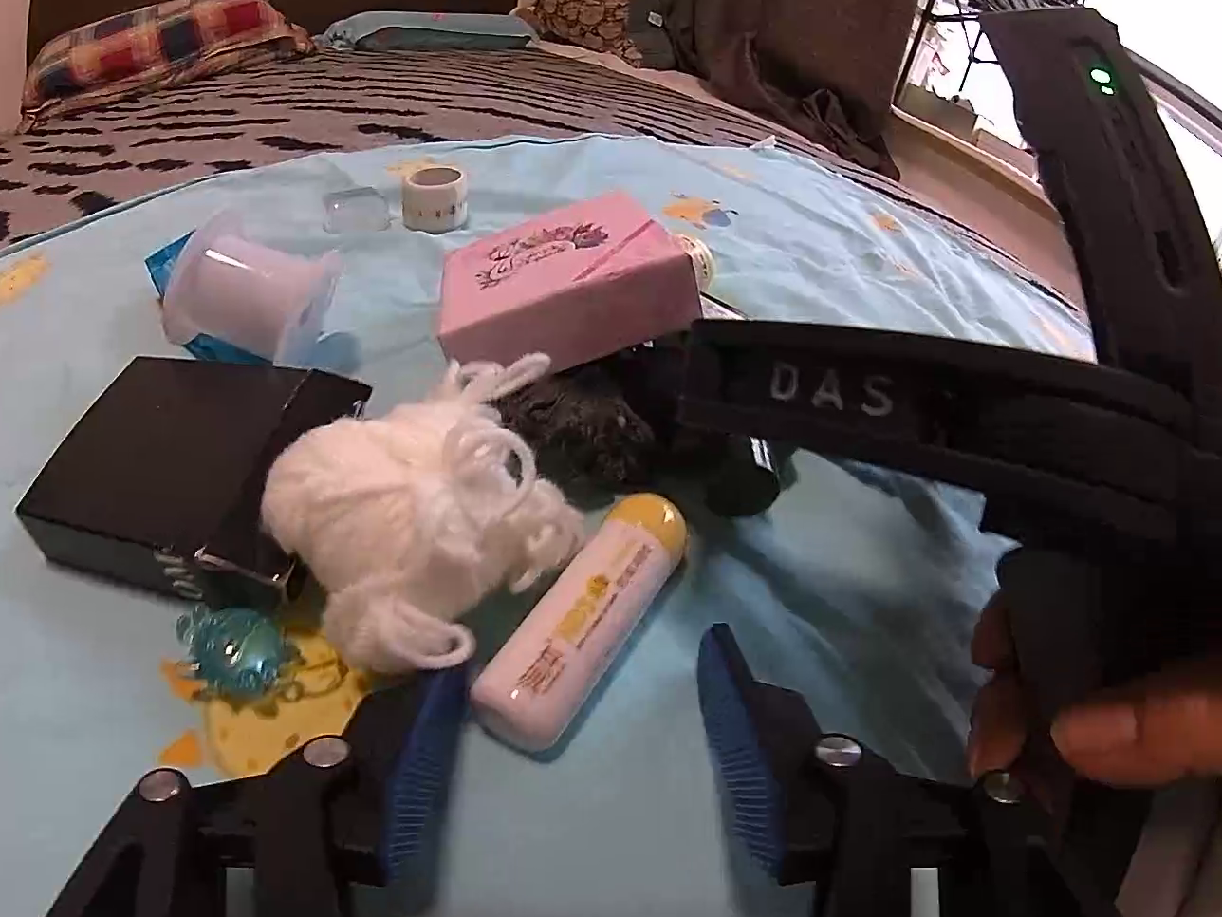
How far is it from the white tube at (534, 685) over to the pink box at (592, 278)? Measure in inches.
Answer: 4.2 in
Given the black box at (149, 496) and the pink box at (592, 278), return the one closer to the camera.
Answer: The black box
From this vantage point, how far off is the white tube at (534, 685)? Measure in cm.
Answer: 10.3 cm
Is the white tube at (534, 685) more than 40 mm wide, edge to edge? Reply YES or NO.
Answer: NO
